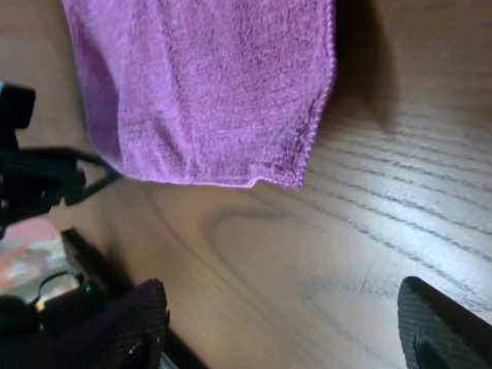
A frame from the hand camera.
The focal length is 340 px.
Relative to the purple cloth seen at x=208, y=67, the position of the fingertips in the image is lower.
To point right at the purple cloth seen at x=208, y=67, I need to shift 4 cm left and 5 cm up.
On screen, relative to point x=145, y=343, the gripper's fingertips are higher.
